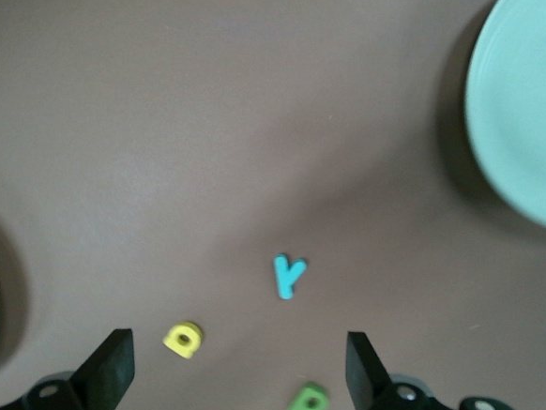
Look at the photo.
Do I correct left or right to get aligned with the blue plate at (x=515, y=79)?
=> right
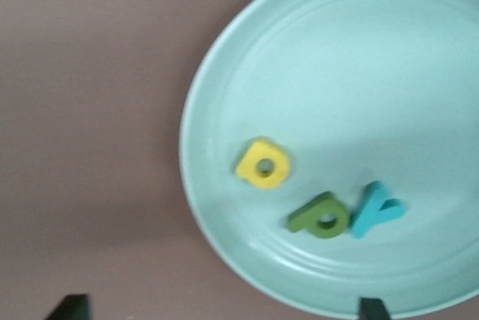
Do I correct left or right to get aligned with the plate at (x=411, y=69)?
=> right
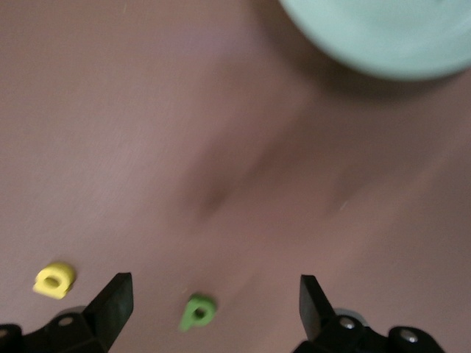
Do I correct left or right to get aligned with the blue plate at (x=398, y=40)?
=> right
